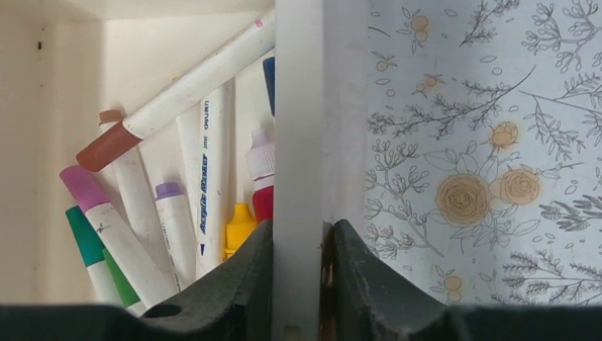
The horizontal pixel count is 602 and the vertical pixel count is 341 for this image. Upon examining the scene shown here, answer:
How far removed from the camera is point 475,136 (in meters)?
0.328

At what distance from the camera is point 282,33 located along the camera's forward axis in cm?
12.1

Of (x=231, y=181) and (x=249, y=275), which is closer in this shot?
(x=249, y=275)

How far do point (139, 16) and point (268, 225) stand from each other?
0.397ft

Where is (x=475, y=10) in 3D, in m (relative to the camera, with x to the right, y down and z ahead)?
(0.131, -0.120, 0.327)

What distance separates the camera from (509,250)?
0.322 m

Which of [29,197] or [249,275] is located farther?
[29,197]

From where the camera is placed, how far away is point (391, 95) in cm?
34.5

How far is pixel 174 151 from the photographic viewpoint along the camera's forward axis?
19.4cm

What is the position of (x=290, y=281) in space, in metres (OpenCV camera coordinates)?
(-0.003, 0.030, 0.117)

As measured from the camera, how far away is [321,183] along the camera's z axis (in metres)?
0.118

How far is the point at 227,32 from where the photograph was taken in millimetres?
193

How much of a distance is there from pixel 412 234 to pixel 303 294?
0.795ft

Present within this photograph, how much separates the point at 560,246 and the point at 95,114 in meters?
0.314

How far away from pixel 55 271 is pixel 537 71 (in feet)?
1.086

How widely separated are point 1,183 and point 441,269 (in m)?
0.289

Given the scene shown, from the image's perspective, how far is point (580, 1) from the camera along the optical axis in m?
0.307

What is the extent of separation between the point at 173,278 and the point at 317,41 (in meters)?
0.121

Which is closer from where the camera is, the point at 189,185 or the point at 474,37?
the point at 189,185

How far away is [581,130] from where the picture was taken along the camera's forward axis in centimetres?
30.7

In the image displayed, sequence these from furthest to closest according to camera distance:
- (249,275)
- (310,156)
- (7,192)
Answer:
(7,192)
(310,156)
(249,275)

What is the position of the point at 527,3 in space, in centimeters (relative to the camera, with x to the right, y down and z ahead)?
(16.6, -12.2, 31.6)

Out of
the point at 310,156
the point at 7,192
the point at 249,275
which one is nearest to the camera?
the point at 249,275
